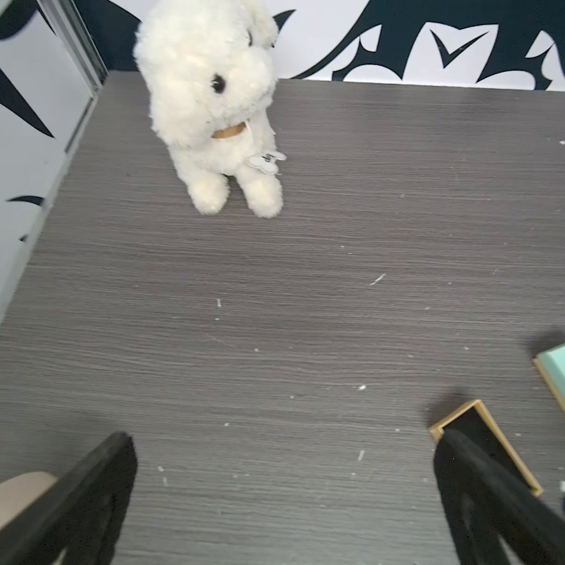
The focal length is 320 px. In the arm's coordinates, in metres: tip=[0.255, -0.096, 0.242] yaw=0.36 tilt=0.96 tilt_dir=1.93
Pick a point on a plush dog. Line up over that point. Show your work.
Plush dog: pixel (202, 45)
Spot straight below the gripper: (279, 450)
Error right in the picture ~ -0.059 m
Error up in the picture ~ 0.256 m
Picture right, in the arm's axes = (cos(yaw), sin(yaw)) = (cos(0.36), sin(0.36)) = (0.936, 0.352)
Picture up, in the arm's axes = (-sin(yaw), cos(yaw)) = (-0.352, 0.936)
Move = error right * picture right + error up * picture up = -0.059 * (0.936, 0.352) + 0.256 * (-0.352, 0.936) = (-0.145, 0.219) m
New position = tip + move = (0.255, -0.096) + (-0.145, 0.219) = (0.110, 0.123) m
Length of the move = sqrt((-0.145)**2 + 0.219**2) = 0.263 m
Lined up already (within 0.02 m)? 0.263 >= 0.02, so no
